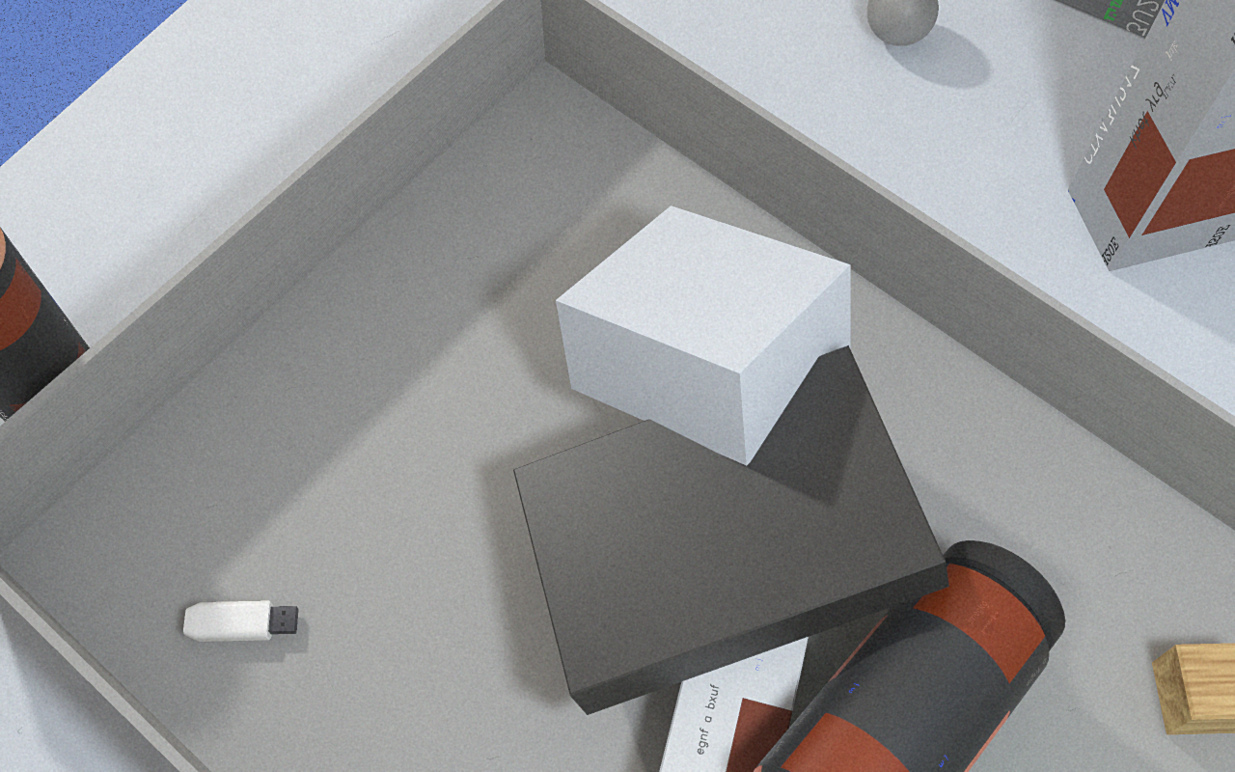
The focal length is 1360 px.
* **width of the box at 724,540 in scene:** 9.7cm
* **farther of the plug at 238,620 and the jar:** the plug
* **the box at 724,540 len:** 15.8cm
